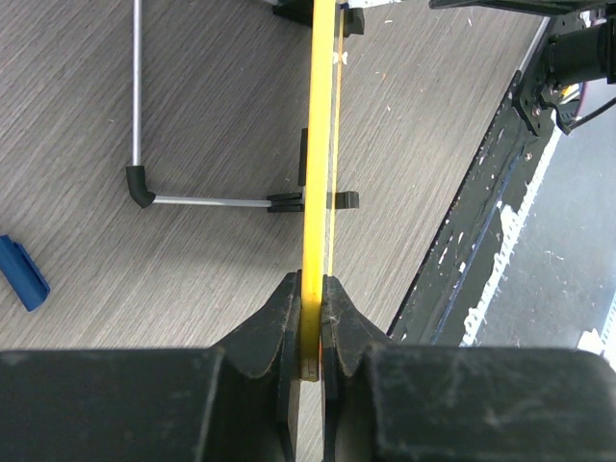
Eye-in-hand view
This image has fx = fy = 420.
### Tell me how far into the scene the blue marker cap sits, measured from the camera. (in cm) Just the number.
21.8

### Is the blue marker cap on the left or right of the gripper as seen in the photo?
left

